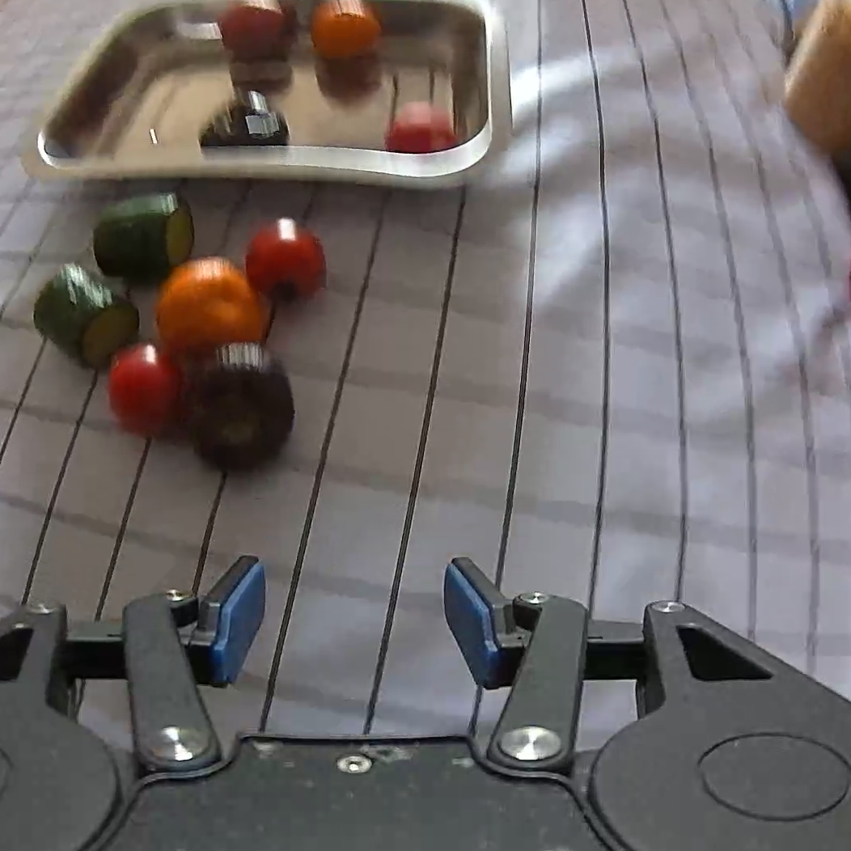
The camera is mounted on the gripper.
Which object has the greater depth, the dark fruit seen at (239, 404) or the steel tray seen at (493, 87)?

the steel tray

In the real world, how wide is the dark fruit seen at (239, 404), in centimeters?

Around 4.0cm across.

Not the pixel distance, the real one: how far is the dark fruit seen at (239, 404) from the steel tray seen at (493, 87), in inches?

approx 8.1in

